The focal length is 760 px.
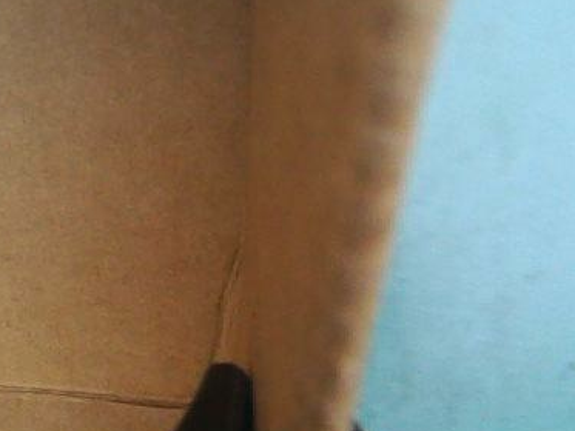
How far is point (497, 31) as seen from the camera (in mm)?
206

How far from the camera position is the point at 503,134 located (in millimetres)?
209

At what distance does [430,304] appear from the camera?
21.1cm

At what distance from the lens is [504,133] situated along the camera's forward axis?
20.9cm

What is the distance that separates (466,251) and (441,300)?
0.59 inches

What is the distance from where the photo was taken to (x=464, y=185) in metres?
0.209

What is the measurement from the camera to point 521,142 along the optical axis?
0.209 meters

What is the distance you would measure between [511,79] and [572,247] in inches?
1.92

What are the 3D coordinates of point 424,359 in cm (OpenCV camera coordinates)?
(3.8, 4.0, 21.2)

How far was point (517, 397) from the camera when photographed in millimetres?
214

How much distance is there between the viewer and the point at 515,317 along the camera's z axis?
0.698 feet

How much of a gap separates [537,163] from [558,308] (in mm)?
40

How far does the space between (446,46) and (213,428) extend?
0.141 metres

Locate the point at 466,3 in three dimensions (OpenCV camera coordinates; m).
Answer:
(0.047, -0.056, 0.206)

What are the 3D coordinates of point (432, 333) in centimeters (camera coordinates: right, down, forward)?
(4.0, 3.2, 21.2)

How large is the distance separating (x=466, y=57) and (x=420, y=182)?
0.116 feet

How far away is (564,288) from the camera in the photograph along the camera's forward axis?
8.39 inches
